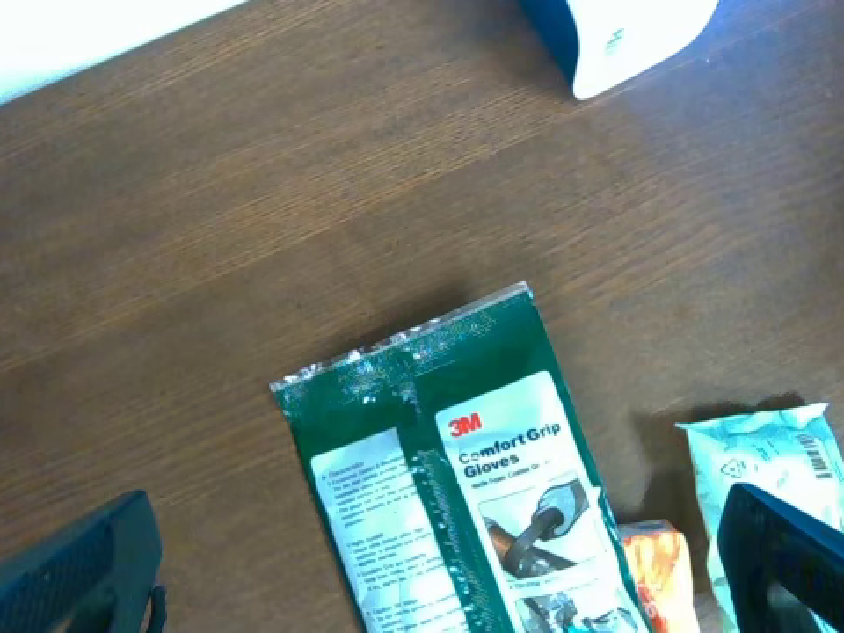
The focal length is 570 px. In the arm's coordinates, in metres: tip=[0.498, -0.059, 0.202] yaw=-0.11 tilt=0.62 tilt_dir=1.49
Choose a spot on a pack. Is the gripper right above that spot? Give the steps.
Pack: at (451, 472)
Where the gripper would land: (446, 451)
Error right in the picture ~ 0.002 m
Error up in the picture ~ -0.010 m
Picture right, in the arm's axes = (cos(yaw), sin(yaw)) = (cos(-0.11), sin(-0.11)) = (0.994, -0.110)
Picture up, in the arm's axes = (-sin(yaw), cos(yaw)) = (0.110, 0.994)
Move = error right * picture right + error up * picture up = 0.002 * (0.994, -0.110) + (-0.010) * (0.110, 0.994) = (0.001, -0.010) m
Target = tip + move = (0.498, -0.059) + (0.001, -0.010) = (0.499, -0.069) m
Distance to move = sqrt(0.001**2 + (-0.010)**2) = 0.010 m
Lined up (within 0.02 m)? 0.010 < 0.02, so yes
